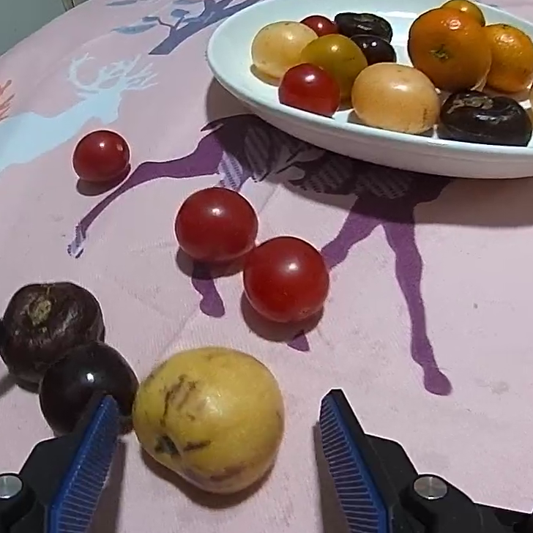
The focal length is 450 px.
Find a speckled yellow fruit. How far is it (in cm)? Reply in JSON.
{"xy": [207, 413], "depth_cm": 10.3}
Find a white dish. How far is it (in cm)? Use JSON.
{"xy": [410, 151], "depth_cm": 15.7}
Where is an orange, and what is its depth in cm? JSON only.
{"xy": [446, 42], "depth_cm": 17.4}
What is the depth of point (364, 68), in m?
0.211
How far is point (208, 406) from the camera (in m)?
0.104
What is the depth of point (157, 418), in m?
0.110
